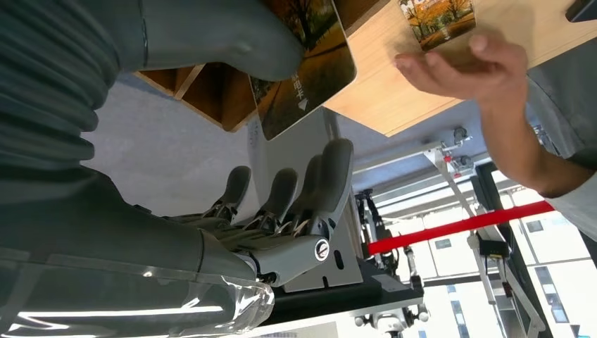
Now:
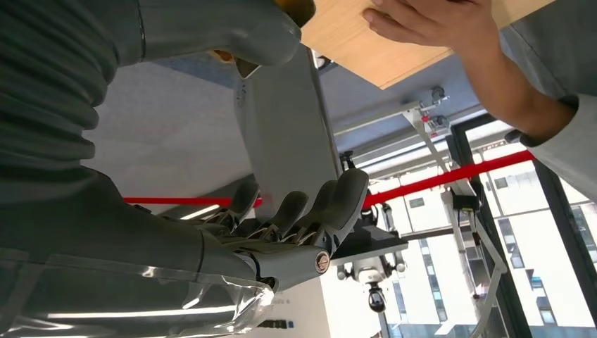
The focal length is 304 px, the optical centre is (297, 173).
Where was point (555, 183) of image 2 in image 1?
out of view
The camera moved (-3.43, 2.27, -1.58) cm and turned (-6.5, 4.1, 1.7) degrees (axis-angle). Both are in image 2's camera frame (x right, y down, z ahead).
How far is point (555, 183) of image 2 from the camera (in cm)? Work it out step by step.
Same point in image 1: out of view, so can't triangulate
Depth by eye ≈ 272.7 cm
